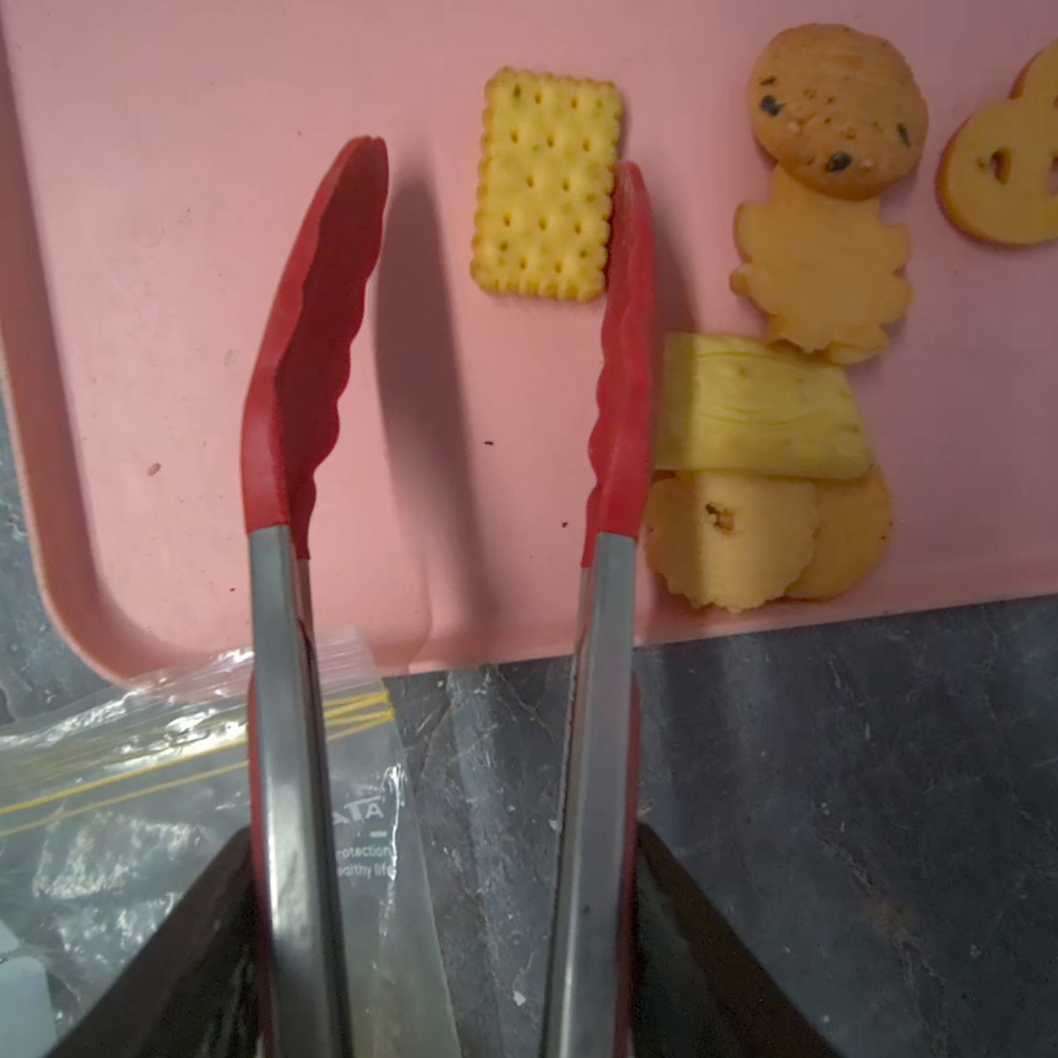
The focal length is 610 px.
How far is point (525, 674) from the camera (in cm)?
17.1
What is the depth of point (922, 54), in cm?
15.1
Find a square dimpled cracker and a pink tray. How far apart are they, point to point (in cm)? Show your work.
Square dimpled cracker: pixel (553, 122), depth ~ 14.1 cm
Pink tray: pixel (154, 126), depth ~ 14.9 cm
Gap across the image ~ 9.6 cm
Depth gap = 14.9 - 14.1 = 0.8 cm
Distance = sqrt(gap across the image**2 + depth gap**2) = sqrt(9.6**2 + 0.8**2) = 9.6 cm
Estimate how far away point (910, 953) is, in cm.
18.5
